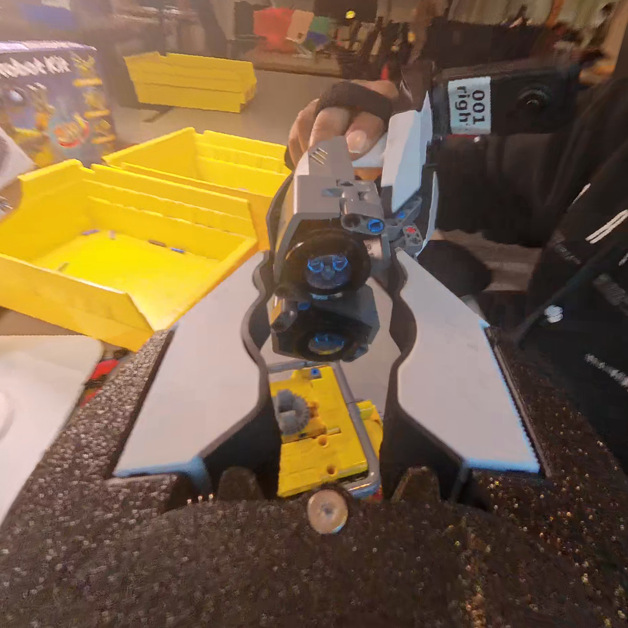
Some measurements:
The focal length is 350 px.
Estimate the distance that separates pixel (507, 148) and pixel (96, 531). Answer in inches. Answer: Approximately 18.7 inches
Can you tell how far pixel (550, 177) is from the camera, in inches? Answer: Approximately 14.1 inches
How far does pixel (121, 73) lie from the point of view of this shot, in inches? Answer: Approximately 34.9 inches
Is pixel (109, 24) in excess of 50 inches from the lens? (Y/N) Answer: N
i need the depth for pixel (440, 62)
Answer in inches. Answer: Approximately 48.7 inches
Guess how far pixel (507, 148) is from the lens. Answer in inches. Answer: Approximately 15.1 inches
